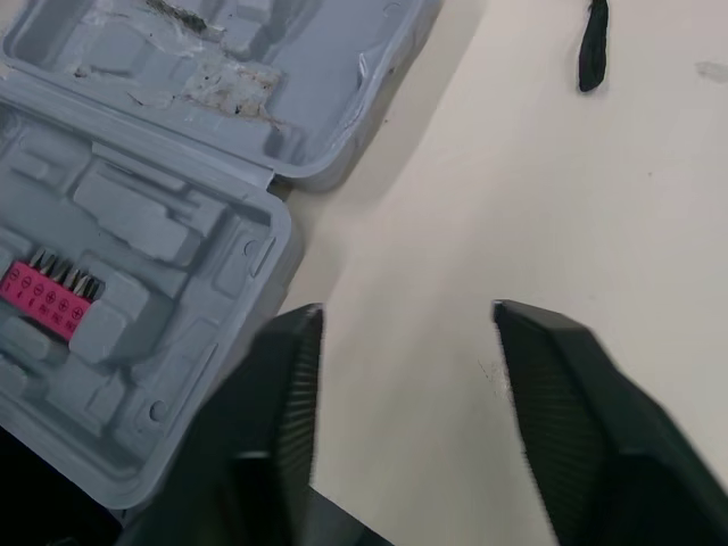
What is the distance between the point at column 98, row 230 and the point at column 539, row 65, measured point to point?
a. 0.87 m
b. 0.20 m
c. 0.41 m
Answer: b. 0.20 m
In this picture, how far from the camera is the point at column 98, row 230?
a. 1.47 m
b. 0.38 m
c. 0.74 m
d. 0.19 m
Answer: d. 0.19 m
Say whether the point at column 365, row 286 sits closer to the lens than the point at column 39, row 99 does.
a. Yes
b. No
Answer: a. Yes
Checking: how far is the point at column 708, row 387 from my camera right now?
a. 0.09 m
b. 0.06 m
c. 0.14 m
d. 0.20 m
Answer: c. 0.14 m
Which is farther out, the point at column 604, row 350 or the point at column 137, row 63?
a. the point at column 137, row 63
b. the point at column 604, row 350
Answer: a. the point at column 137, row 63
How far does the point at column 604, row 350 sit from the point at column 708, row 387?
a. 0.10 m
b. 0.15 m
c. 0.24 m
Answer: a. 0.10 m
